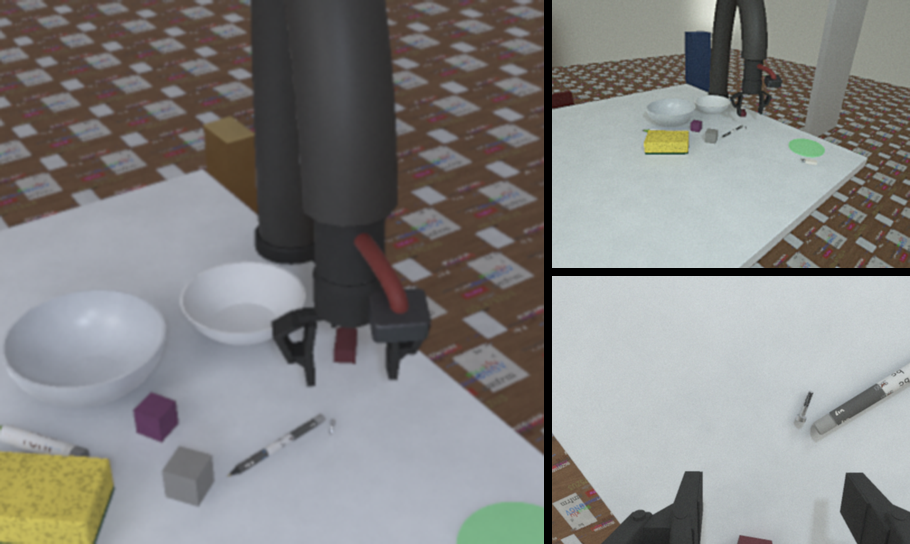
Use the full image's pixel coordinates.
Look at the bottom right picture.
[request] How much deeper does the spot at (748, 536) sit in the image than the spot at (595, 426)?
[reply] 3.1 centimetres behind.
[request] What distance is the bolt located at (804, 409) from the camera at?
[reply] Estimated at 17.1 centimetres.
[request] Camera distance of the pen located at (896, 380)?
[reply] It's roughly 16.2 centimetres from the lens.
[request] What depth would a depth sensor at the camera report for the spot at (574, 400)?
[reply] The depth is 17.2 centimetres.
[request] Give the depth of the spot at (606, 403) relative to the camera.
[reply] Around 17.3 centimetres.
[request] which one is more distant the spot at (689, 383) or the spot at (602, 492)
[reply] My answer is the spot at (602, 492).
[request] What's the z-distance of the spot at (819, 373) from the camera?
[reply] Its depth is about 16.8 centimetres.
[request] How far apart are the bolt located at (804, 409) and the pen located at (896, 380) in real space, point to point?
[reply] 4.9 centimetres
